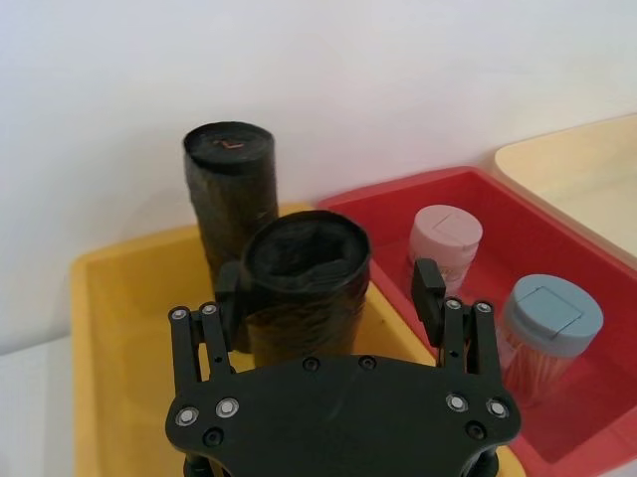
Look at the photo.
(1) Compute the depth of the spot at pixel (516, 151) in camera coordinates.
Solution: About 40.8 cm
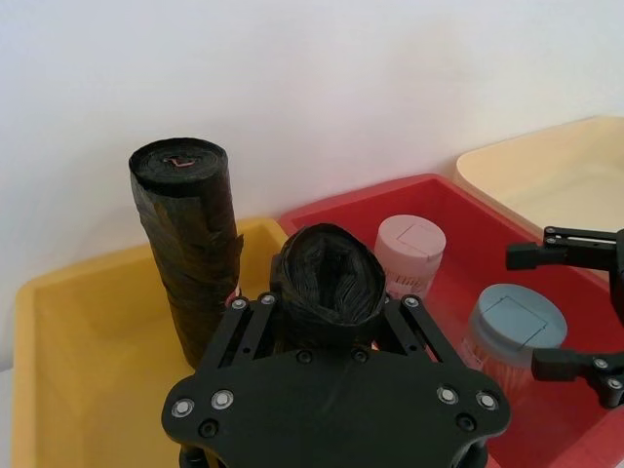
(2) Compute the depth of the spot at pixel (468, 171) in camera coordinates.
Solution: About 39.6 cm
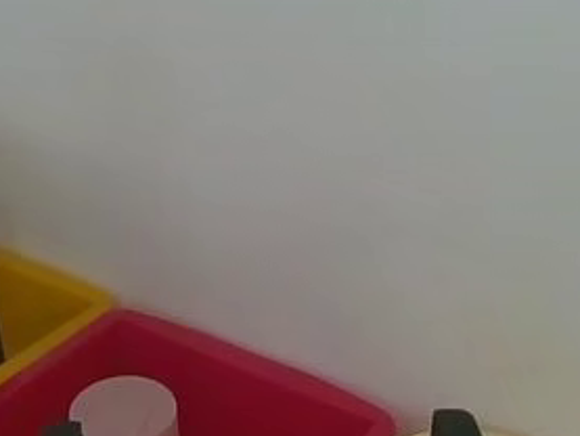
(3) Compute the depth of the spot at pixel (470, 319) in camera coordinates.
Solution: About 37.3 cm
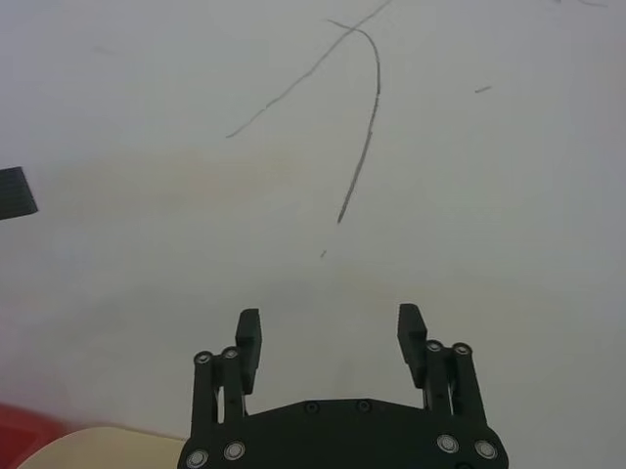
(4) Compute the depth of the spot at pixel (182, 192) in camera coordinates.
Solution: About 25.2 cm
